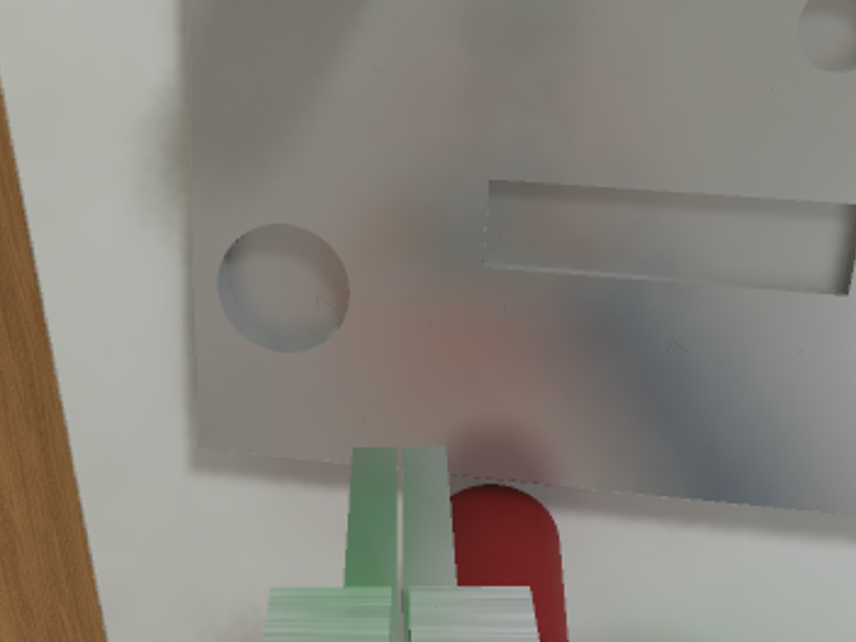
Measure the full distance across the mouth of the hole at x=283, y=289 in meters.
0.040
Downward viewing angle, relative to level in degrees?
70
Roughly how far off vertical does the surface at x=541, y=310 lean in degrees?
90
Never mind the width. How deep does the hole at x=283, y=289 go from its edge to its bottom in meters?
0.010
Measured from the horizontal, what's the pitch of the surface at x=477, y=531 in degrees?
90
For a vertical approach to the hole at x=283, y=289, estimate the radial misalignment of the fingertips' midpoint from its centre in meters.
0.046
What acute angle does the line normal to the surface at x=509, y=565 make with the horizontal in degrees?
0
